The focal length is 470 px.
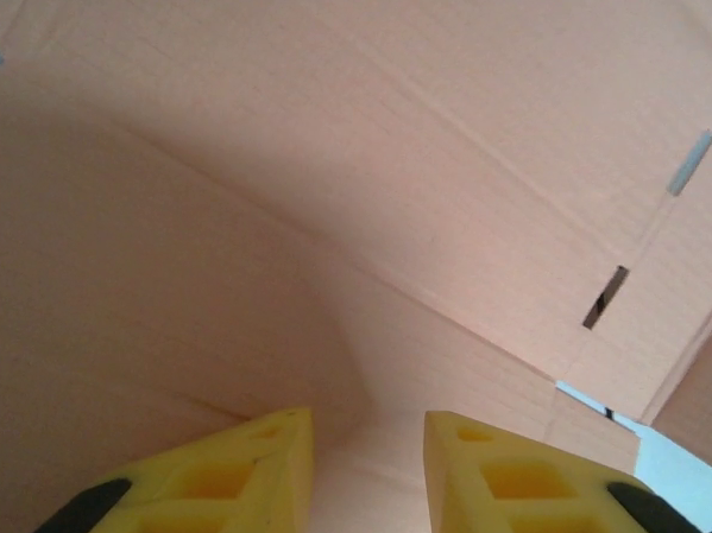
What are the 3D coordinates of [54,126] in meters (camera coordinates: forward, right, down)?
(0.080, -0.052, -0.024)

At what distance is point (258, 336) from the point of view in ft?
0.313

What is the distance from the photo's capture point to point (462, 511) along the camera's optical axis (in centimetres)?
6.1

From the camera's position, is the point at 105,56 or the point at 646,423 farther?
the point at 646,423

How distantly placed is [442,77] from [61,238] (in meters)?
0.084

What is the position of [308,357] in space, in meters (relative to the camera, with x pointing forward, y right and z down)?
(0.100, -0.010, 0.019)

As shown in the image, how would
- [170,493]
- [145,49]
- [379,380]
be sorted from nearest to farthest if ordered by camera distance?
[170,493] < [145,49] < [379,380]

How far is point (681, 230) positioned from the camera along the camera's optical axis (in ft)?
0.455

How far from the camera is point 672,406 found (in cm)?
15.3

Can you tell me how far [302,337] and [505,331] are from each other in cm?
5.7

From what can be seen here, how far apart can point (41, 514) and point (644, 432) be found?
0.167 meters

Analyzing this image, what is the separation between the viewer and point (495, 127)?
112 mm

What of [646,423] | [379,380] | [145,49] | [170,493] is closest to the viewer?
[170,493]

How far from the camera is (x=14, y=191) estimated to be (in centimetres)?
7.8

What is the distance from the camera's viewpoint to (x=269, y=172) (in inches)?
3.79

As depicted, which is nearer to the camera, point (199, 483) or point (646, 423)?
point (199, 483)

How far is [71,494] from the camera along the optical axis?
0.258 ft

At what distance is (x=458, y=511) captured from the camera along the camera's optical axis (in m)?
0.065

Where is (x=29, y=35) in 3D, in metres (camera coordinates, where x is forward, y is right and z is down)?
(0.079, -0.055, -0.039)

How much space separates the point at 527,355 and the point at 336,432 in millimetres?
58

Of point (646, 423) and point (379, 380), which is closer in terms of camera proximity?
point (379, 380)

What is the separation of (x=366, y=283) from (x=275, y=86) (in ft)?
0.152

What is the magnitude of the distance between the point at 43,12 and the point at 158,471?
0.257 ft
